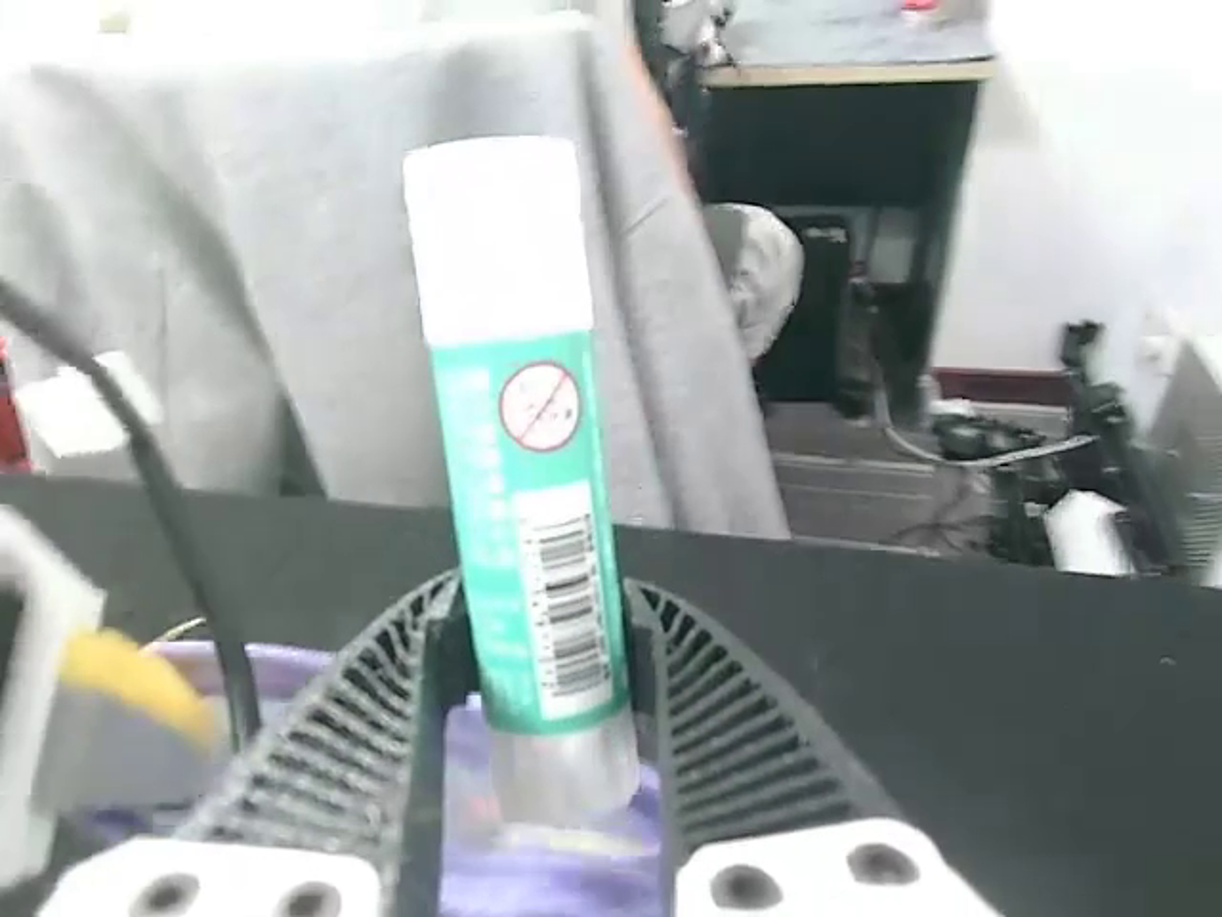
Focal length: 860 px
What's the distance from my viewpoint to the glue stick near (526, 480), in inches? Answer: roughly 4 in
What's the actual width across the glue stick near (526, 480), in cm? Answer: roughly 2 cm
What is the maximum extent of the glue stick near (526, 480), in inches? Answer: roughly 4 in
